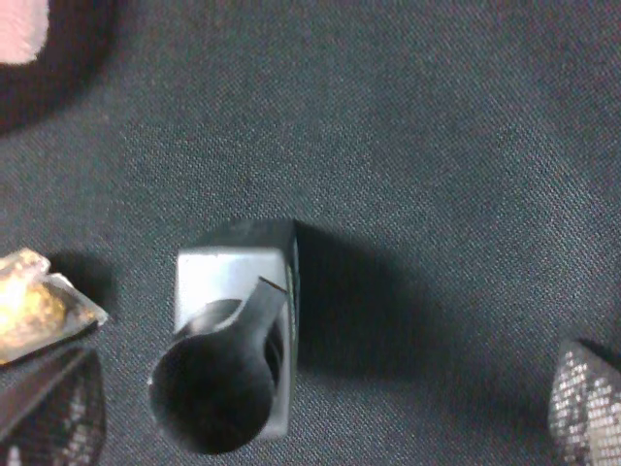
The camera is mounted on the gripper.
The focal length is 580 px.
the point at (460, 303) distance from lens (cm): 28.1
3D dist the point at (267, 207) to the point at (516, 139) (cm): 12.0
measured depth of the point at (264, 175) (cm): 27.5
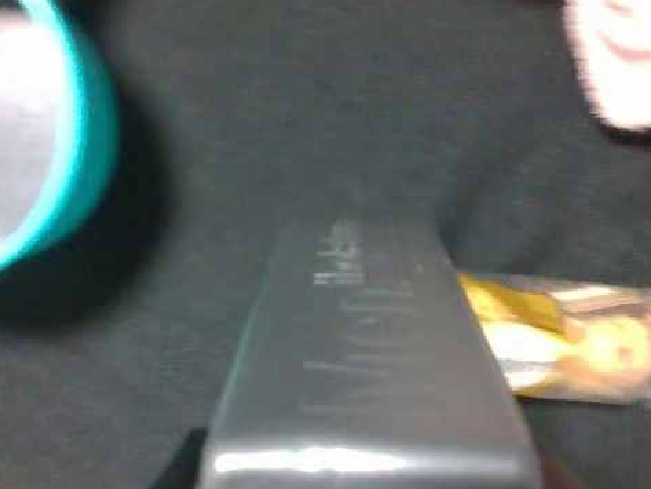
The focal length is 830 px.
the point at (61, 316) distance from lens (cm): 30.9
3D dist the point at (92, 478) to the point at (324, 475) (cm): 25.8
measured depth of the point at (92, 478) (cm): 31.3
